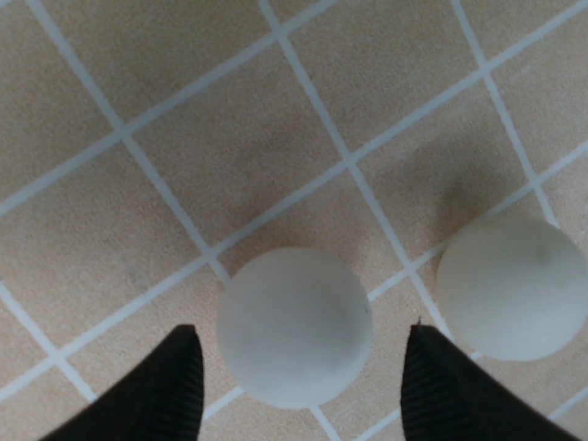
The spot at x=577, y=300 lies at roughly 13.8 cm from the camera.
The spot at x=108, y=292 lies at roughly 14.5 cm from the camera.
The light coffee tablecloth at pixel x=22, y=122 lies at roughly 13.3 cm from the camera.
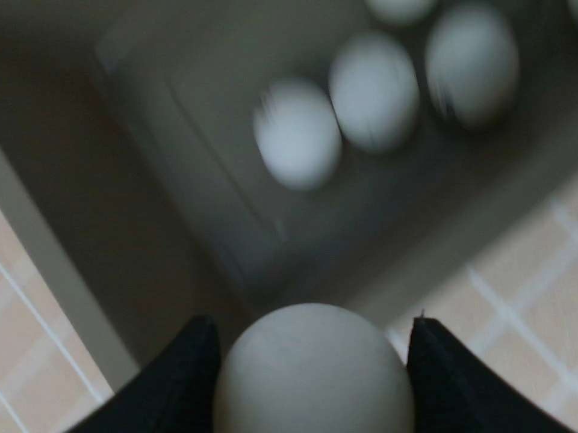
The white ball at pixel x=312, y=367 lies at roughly 8.1 cm from the camera.
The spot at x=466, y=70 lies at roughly 22.8 cm from the camera.
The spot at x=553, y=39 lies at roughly 24.6 cm from the camera.
